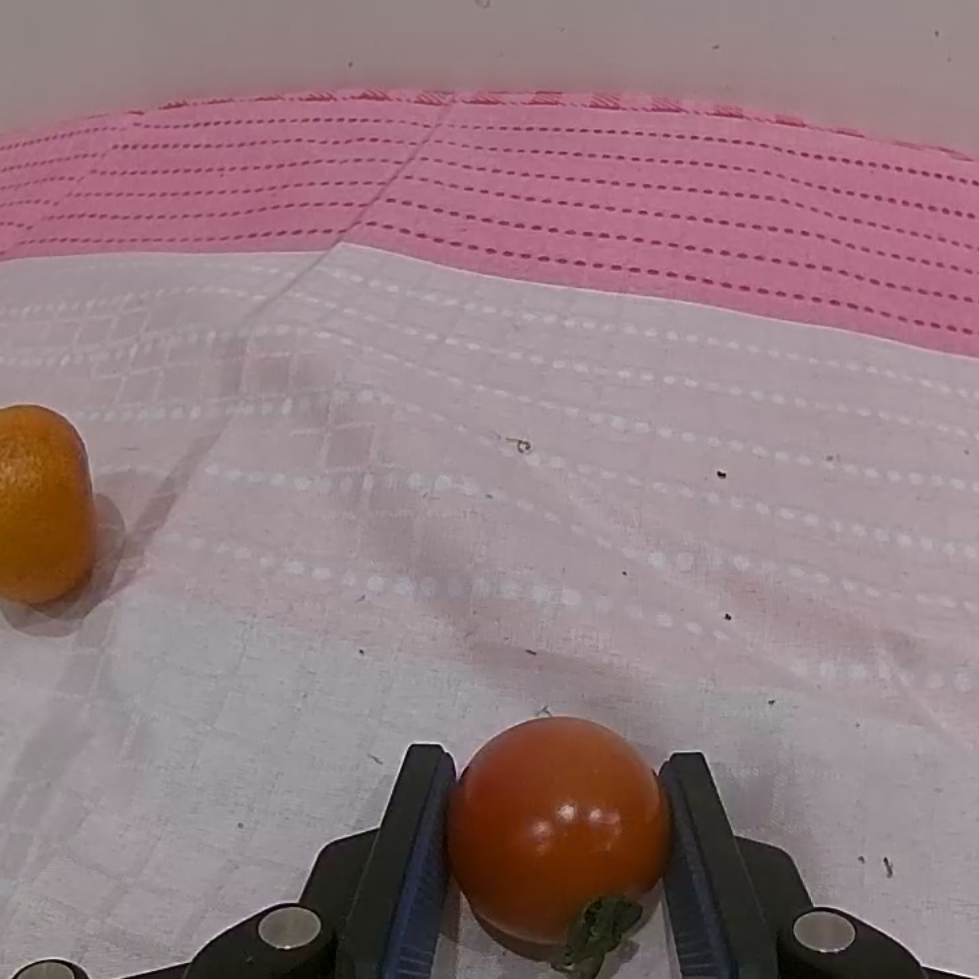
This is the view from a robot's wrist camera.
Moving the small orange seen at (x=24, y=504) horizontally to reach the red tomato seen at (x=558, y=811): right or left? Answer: right
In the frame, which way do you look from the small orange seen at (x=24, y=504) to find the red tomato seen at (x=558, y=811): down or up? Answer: down
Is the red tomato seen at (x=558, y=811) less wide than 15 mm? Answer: no
